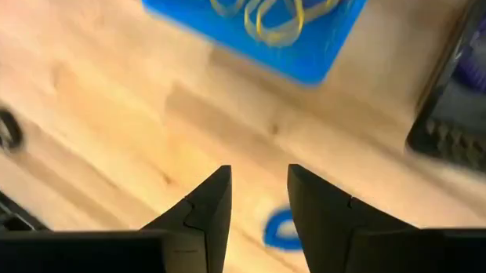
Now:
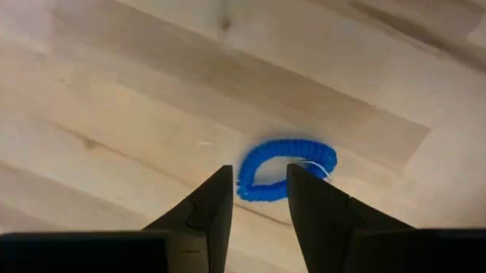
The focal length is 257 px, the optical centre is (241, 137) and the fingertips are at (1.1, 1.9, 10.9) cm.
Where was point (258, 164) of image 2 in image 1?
[280, 222]
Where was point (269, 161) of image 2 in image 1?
[287, 221]
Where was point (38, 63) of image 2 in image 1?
[151, 125]
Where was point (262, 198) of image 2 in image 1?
[281, 245]
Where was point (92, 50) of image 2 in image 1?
[186, 126]
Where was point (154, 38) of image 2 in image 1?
[227, 127]
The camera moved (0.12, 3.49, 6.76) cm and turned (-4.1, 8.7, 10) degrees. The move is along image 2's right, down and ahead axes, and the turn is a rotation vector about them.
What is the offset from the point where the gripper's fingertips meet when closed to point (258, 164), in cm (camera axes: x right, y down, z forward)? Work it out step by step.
Same point in image 1: (280, 222)
Lens distortion: small
With the camera's turn undone = (280, 222) rotated by (4.1, -8.7, -10) degrees = (253, 197)
Disparity in y = 197 - 164 = 33 px
Pixels from centre = 197 - 137 = 60 px
Depth = (focal length * move down - pixels from centre * move ahead) / disparity = (257 * 3.49 - 60 * 6.76) / 33 = (896.93 - 405.6) / 33 = 491.33 / 33 = 14.9 cm
Right of the camera = (x - centre x) * depth / focal length = (258 - 241) * 14.9 / 257 = 1.0 cm
Down from the camera = (y - centre y) * depth / focal length = (164 - 137) * 14.9 / 257 = 1.6 cm
From the fingertips = (right, down, depth) - fingertips = (1.0, 1.6, 14.9) - (1.1, 1.9, 10.9) = (-0.1, -0.3, 4.0) cm
Would closing now pinch that exact spot? no
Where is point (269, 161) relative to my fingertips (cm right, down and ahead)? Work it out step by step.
Same point in image 1: (287, 221)
Lens distortion: small
With the camera's turn undone = (287, 221) rotated by (4.1, -8.7, -10) degrees = (259, 194)
Disparity in y = 194 - 161 = 33 px
Pixels from centre = 194 - 137 = 57 px
Depth = (focal length * move down - pixels from centre * move ahead) / disparity = (257 * 3.49 - 57 * 6.76) / 33 = (896.93 - 385.32) / 33 = 511.61 / 33 = 15.5 cm
Right of the camera = (x - centre x) * depth / focal length = (269 - 241) * 15.5 / 257 = 1.7 cm
Down from the camera = (y - centre y) * depth / focal length = (161 - 137) * 15.5 / 257 = 1.4 cm
From the fingertips = (right, down, depth) - fingertips = (1.7, 1.4, 15.5) - (1.1, 1.9, 10.9) = (0.6, -0.5, 4.6) cm
Would closing now pinch that exact spot? no
